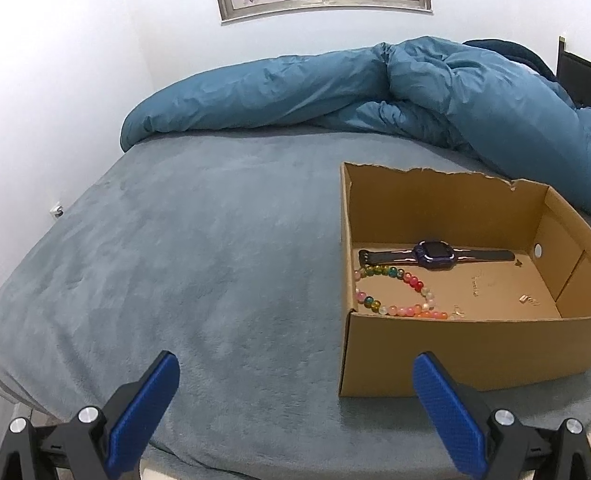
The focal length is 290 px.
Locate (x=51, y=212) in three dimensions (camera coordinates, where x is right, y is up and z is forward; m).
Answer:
(-1.171, 0.179, 1.028)

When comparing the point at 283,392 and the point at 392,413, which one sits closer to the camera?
the point at 392,413

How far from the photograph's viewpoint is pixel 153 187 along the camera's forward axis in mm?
552

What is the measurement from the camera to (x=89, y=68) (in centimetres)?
115.1

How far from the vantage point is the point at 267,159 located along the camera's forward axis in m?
0.617

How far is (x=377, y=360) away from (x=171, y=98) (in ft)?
3.027

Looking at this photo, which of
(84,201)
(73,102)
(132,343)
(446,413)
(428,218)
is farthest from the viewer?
(73,102)

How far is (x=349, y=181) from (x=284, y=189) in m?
0.197

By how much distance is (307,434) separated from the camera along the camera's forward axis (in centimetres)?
18.9

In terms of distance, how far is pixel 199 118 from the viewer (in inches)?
29.47

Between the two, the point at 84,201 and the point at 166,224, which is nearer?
the point at 166,224

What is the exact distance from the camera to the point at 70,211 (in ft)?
1.787

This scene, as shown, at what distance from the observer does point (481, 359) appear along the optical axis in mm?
156

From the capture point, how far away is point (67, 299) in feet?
1.016

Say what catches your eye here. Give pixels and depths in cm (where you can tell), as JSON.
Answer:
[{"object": "beaded bracelet", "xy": [392, 296]}, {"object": "purple watch", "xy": [433, 253], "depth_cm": 32.5}, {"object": "cardboard box", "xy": [472, 350], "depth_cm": 15.1}, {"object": "grey bed cover", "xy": [198, 266], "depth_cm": 35.6}]

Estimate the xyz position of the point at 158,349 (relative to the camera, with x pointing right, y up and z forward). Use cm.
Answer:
(-13.7, -10.5, 24.9)

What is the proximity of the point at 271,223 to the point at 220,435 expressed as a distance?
294 millimetres

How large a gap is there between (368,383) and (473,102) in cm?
55.2
